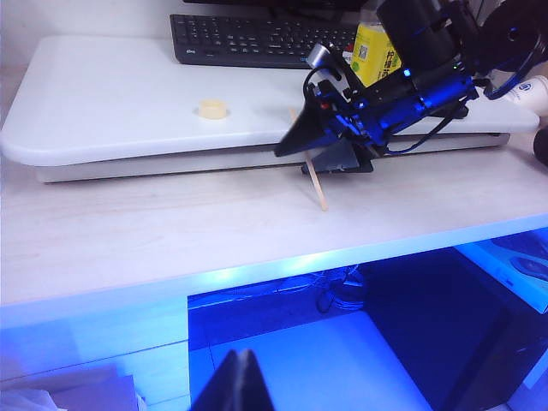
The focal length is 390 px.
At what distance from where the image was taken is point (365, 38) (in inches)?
19.40

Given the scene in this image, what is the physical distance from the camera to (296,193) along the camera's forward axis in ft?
1.518

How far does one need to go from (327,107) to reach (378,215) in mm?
145

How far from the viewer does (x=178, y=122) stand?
17.76 inches

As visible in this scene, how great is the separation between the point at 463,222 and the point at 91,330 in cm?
51.7

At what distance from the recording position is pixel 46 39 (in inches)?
26.40

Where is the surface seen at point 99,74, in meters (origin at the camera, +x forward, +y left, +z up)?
(0.554, 0.257, 0.188)

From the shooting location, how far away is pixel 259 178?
0.481 metres

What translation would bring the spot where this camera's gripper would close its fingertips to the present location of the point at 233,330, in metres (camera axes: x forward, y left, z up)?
(1.096, 0.138, -0.340)

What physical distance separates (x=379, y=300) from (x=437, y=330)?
0.244 meters

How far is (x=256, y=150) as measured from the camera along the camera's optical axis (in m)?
0.474

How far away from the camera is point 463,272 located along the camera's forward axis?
88.8 cm

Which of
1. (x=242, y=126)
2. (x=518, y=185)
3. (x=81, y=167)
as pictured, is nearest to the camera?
(x=81, y=167)

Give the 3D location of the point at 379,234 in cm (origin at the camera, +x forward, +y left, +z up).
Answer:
(41.6, -10.5, -3.0)

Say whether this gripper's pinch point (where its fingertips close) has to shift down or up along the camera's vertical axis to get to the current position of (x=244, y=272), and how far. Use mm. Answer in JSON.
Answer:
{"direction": "down", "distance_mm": 23}

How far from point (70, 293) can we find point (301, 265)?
0.199 m

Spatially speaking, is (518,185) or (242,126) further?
(518,185)

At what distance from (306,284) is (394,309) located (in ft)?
1.005

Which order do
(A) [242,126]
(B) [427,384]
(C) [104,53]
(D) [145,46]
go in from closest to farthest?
(A) [242,126], (C) [104,53], (D) [145,46], (B) [427,384]

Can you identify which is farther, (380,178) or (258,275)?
(380,178)

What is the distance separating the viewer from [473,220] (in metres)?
0.458

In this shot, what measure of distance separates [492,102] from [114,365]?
2.442ft

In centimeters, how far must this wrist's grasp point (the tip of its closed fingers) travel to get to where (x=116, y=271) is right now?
26.8

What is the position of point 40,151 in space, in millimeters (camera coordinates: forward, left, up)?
(362, 223, 51)

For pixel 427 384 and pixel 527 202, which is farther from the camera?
pixel 427 384

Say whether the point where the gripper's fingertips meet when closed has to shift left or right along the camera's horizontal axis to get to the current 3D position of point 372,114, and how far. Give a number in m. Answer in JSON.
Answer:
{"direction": "right", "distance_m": 0.101}

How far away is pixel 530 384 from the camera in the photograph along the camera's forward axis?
38.94 inches
